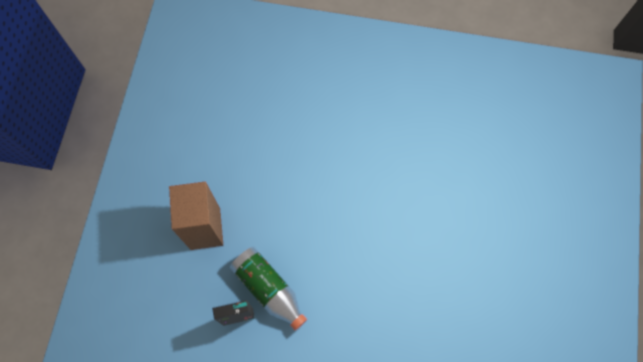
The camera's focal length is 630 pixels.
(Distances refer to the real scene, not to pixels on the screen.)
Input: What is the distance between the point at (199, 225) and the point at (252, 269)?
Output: 14.3 centimeters
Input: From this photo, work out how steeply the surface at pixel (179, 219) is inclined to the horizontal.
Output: 0°
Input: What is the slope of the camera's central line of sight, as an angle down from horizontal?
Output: 71°
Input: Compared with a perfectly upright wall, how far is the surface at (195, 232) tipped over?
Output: 0°
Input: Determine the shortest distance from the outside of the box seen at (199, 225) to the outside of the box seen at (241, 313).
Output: 13.0 centimeters
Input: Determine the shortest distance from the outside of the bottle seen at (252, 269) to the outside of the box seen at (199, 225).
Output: 4.9 centimeters
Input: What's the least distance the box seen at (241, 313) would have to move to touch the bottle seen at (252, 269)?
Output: 1.6 centimeters
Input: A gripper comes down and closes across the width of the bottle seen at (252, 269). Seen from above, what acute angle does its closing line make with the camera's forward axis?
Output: 48°
